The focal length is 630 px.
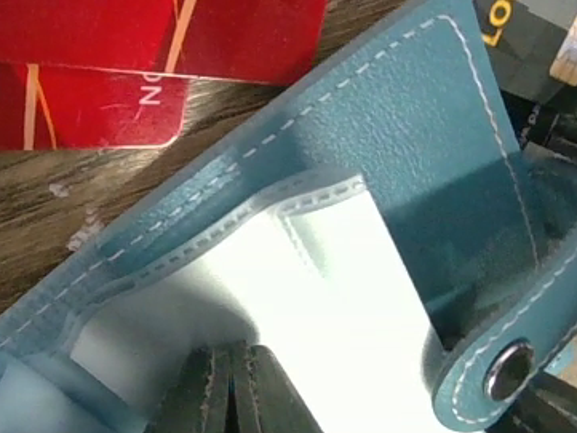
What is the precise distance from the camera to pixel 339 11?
0.268 ft

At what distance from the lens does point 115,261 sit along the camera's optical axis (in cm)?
7.9

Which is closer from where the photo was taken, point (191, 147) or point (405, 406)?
point (191, 147)

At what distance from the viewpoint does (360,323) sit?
0.093 meters

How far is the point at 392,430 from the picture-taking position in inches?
4.64

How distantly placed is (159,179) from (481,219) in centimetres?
5.3

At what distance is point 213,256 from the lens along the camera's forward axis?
0.083 m

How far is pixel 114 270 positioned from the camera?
80mm

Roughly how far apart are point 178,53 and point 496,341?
2.28 inches

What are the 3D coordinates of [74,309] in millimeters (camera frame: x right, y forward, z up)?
(-27, 79, -12)

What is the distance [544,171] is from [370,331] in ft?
0.133

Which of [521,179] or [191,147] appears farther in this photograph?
[521,179]

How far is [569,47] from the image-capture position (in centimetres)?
10.6

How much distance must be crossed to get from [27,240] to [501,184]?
7.2 cm

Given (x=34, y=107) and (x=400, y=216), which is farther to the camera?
(x=400, y=216)

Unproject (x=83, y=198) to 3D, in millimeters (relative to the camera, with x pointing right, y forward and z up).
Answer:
(-25, 76, 2)

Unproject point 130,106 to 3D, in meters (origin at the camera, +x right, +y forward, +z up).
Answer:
(-0.019, 0.072, 0.013)

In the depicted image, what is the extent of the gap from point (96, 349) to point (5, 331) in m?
0.012

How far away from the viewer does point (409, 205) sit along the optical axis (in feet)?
0.314

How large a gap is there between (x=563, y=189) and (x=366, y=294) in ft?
0.132

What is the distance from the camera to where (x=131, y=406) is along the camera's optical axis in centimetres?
8.8
